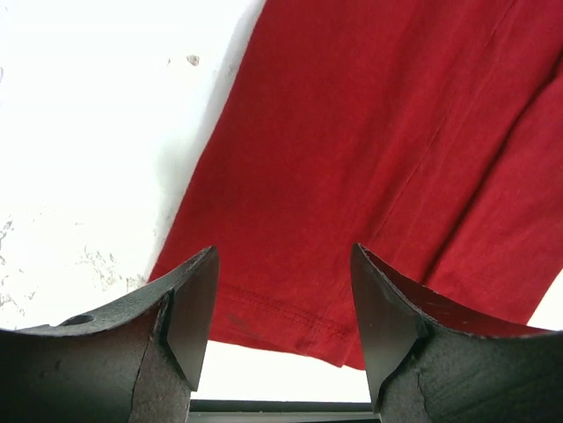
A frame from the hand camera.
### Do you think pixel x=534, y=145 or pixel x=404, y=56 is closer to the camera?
pixel x=404, y=56

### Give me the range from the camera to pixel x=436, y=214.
about 0.206 meters

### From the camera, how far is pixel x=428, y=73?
about 0.176 meters

